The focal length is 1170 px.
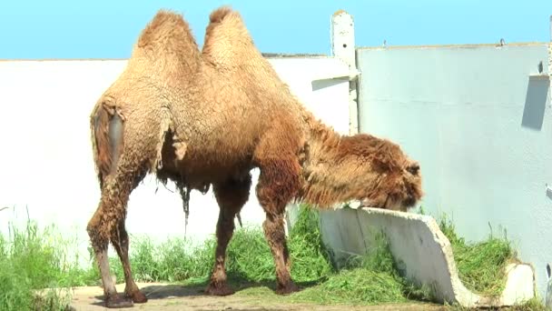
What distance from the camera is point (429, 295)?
10102 mm

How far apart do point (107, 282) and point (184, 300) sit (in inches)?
31.6

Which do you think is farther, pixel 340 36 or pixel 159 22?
pixel 340 36

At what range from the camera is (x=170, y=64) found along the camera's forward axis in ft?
35.2

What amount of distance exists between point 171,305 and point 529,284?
3195 millimetres

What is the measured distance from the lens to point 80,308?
33.9ft

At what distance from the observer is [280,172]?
10977 millimetres

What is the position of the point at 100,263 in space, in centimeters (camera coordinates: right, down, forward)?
(-159, 98, 1057)

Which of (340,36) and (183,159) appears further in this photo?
(340,36)

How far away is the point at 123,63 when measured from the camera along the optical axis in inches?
527

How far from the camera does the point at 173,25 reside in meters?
11.0

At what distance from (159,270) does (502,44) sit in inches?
181

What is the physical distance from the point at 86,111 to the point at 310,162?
10.2 ft

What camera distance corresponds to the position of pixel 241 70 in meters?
11.0

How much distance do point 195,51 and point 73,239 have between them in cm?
314

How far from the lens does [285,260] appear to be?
36.8 ft

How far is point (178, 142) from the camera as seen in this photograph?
10.7 m

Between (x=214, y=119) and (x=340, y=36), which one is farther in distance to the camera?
(x=340, y=36)

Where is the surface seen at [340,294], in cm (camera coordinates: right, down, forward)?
(58, 126, 1065)

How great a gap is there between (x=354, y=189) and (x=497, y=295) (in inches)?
85.0

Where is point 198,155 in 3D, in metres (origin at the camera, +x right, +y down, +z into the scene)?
(-0.72, 0.00, 10.80)
